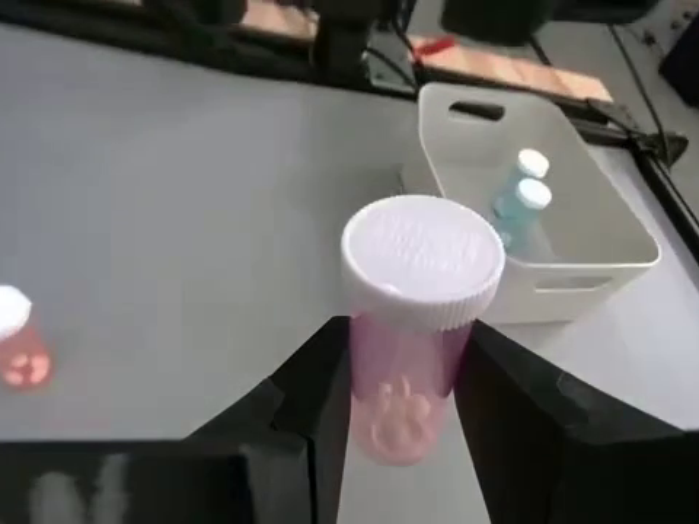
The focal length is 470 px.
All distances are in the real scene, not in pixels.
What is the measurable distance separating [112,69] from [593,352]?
47.9 centimetres

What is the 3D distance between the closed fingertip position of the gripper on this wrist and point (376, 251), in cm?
3.9

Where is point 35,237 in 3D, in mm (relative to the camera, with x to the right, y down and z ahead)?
(-201, -15, 307)

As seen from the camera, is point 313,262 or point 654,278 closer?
point 313,262

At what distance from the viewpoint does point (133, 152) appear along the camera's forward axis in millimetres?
375

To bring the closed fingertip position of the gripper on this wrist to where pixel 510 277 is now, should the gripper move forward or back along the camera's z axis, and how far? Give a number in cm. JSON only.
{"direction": "forward", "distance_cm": 17.9}

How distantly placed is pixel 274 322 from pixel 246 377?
1.63 inches

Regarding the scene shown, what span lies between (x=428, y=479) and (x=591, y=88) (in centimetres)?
58.3

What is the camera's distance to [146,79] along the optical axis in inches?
17.18

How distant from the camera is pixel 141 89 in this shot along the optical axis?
0.426 m

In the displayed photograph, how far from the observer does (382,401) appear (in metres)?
0.095

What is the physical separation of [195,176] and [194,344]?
0.148 meters

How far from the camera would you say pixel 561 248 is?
0.403 meters

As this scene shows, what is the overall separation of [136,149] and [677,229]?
1.710ft

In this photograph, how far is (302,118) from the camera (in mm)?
451

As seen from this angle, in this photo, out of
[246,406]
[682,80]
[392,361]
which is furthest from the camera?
[682,80]

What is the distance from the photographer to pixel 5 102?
0.378m

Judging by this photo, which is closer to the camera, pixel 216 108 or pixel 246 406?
pixel 246 406

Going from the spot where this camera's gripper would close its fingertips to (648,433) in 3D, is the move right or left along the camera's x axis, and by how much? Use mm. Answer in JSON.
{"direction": "right", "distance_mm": 23}

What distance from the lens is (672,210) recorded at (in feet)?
1.598

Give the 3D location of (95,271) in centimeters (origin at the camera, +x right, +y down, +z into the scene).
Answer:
(-16.0, 0.6, 30.1)

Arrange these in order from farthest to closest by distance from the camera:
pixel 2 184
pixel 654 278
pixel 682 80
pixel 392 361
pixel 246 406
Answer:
pixel 682 80 > pixel 654 278 > pixel 2 184 > pixel 392 361 > pixel 246 406

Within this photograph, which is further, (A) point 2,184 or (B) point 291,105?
(B) point 291,105

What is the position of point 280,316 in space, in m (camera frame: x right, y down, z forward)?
(-0.045, 0.035, 0.311)

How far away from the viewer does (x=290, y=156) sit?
0.414 meters

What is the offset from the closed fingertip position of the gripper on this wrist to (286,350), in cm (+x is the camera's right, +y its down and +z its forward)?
(-5.3, 3.7, 18.7)

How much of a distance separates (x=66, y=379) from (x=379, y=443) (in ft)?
0.731
